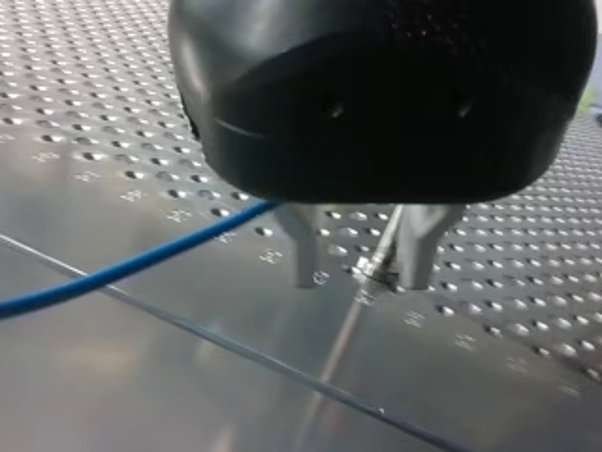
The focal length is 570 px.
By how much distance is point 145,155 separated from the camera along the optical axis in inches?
10.32

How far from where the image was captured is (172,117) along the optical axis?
0.310 m

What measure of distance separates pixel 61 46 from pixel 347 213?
0.695 feet

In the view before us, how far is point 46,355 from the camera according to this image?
0.484 feet

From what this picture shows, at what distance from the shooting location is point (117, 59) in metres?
0.365

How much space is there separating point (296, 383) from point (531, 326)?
0.384ft

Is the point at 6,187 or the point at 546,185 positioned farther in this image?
the point at 546,185

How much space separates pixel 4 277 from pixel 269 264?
0.087m

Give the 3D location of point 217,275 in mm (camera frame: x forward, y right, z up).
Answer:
(198, -29, -17)

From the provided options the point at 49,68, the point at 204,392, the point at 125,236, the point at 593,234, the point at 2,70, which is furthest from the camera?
the point at 593,234

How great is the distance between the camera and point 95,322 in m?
0.162

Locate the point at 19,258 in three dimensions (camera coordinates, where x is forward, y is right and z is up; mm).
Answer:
(176, -85, -10)

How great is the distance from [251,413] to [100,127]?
0.574 feet

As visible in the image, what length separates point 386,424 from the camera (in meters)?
0.161

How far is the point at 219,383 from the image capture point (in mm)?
156

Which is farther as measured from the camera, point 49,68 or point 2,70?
point 49,68

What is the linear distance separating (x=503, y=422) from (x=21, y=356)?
0.459ft

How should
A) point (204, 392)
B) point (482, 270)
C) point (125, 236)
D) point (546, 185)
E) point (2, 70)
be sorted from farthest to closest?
point (546, 185), point (2, 70), point (482, 270), point (125, 236), point (204, 392)

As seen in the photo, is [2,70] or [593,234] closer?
[2,70]

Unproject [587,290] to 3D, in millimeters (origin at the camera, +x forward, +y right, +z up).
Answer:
(278, 142, -32)

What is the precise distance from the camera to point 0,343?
14.7 cm

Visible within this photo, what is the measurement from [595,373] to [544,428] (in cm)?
5.1

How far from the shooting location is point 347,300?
0.209 m
